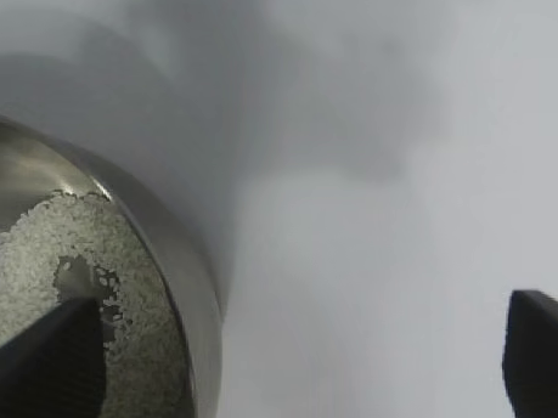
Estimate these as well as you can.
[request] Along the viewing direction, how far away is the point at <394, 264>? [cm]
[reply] The camera is 30.5 centimeters from the point at <394, 264>.
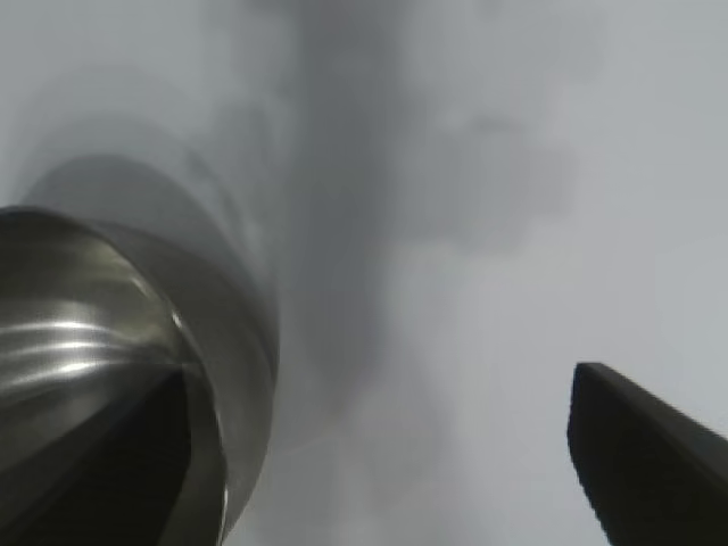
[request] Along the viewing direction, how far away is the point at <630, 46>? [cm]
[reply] The camera is 25.8 centimeters from the point at <630, 46>.
